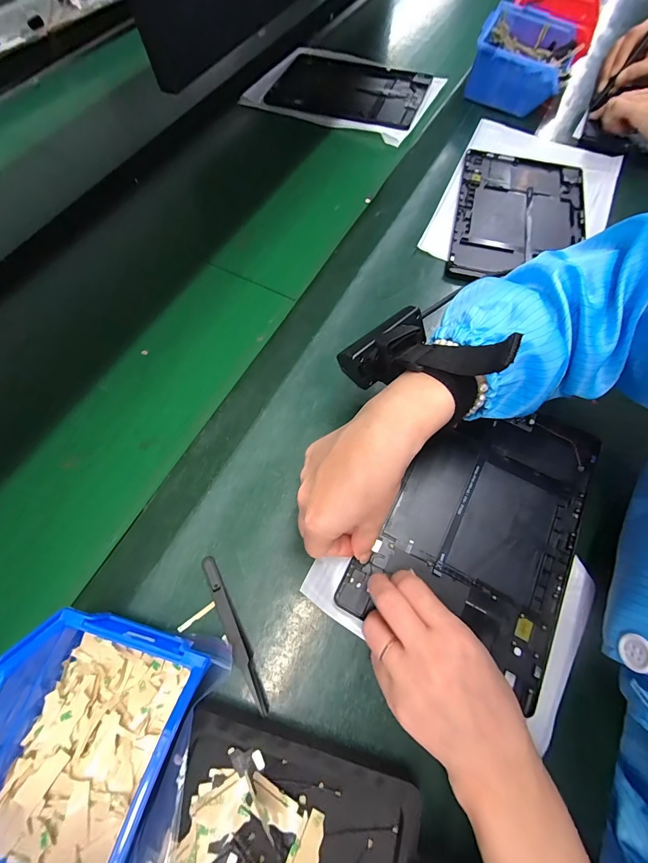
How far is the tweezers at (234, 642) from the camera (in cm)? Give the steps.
Edge pixels: (207, 556), (264, 716)
True size across the view ≈ 12.6 cm
Size in the image = √((264 - 207)² + (716 - 556)²) = 170 px
Focal length ≈ 350 px
Depth = focal length × true size / size in the image = 350 × 12.6 / 170 = 25.9 cm
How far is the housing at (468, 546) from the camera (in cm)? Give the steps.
Edge pixels: (336, 605), (598, 441)
True size across the view ≈ 26.1 cm
Size in the image = √((598 - 336)² + (605 - 441)²) = 309 px
Depth = focal length × true size / size in the image = 350 × 26.1 / 309 = 29.6 cm
